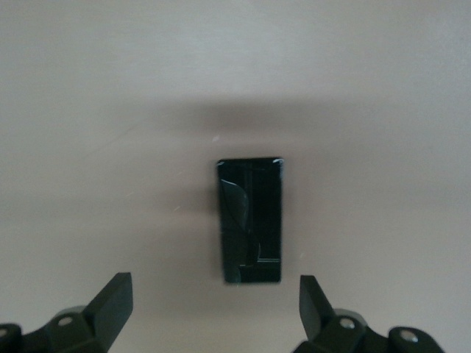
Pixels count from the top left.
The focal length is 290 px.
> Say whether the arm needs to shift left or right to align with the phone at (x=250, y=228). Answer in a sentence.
Measured against the claw, the phone at (x=250, y=228) lies right.
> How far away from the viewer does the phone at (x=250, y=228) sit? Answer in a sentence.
The estimated depth of the phone at (x=250, y=228) from the camera is 32.1 cm.
